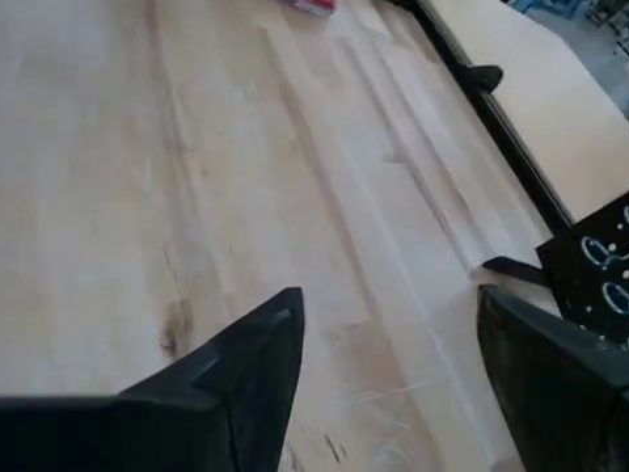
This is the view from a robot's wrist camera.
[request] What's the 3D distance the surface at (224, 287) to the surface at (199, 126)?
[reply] 4.8 inches
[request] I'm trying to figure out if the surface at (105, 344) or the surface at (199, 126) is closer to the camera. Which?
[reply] the surface at (105, 344)
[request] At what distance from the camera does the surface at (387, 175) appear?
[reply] 14.7 inches
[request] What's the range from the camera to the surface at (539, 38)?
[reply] 40.9 inches
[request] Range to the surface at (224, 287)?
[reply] 9.5 inches
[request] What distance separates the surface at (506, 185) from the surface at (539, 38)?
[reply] 31.2 inches
